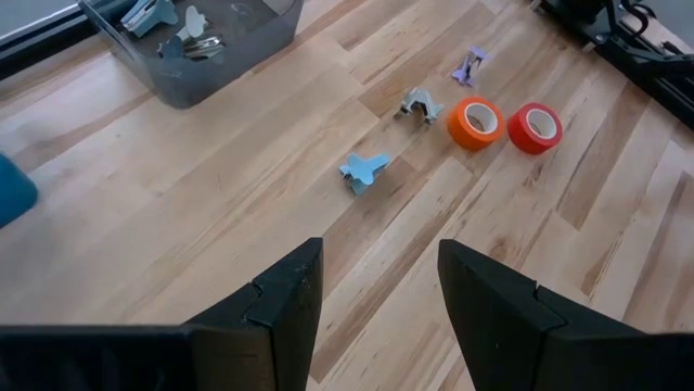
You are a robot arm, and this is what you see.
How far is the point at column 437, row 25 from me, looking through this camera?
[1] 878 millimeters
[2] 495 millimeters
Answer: 2
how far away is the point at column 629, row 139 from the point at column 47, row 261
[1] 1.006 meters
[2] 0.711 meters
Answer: 2
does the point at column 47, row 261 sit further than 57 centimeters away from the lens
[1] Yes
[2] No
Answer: 2
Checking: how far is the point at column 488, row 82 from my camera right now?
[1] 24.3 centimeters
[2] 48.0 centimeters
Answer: 2
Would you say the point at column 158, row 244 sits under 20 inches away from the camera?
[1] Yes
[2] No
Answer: 1
